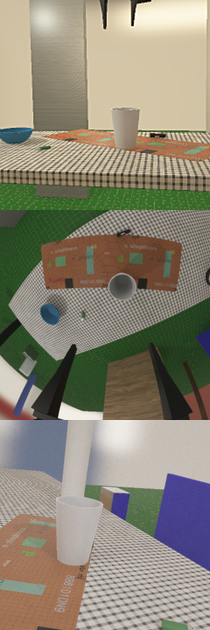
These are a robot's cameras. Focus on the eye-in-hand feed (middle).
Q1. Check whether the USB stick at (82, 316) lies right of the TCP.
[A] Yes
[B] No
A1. [B]

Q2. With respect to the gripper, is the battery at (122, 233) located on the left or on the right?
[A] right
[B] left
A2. [A]

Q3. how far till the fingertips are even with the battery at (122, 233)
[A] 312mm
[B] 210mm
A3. [A]

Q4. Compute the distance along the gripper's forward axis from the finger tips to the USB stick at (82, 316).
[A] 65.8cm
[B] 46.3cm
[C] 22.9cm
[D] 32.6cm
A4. [D]

